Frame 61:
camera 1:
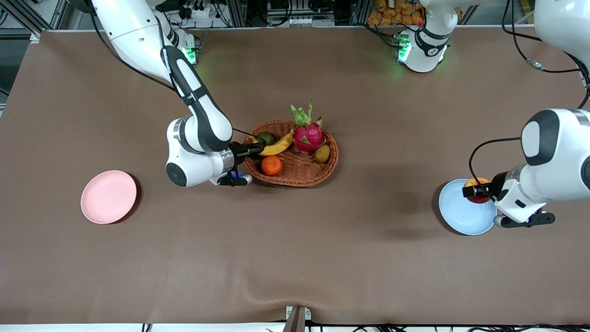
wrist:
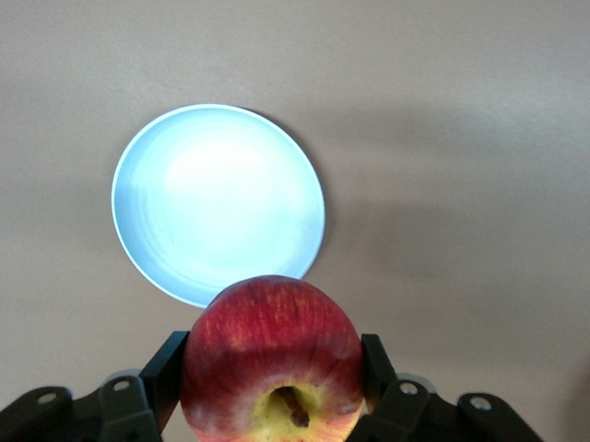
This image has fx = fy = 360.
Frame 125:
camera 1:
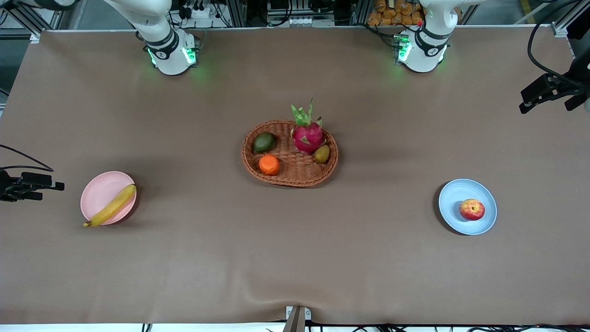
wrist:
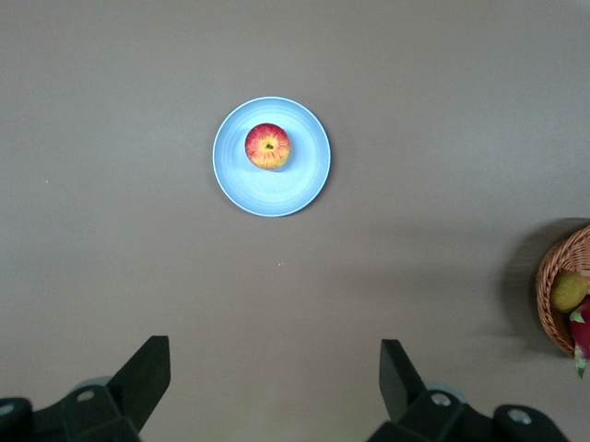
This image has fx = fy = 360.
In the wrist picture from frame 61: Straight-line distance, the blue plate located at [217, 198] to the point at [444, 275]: 25 cm.
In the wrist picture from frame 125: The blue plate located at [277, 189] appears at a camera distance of 63 cm.
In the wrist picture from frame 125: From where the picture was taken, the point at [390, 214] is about 63 cm away.
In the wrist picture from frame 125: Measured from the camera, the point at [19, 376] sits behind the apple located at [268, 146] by 15 cm.
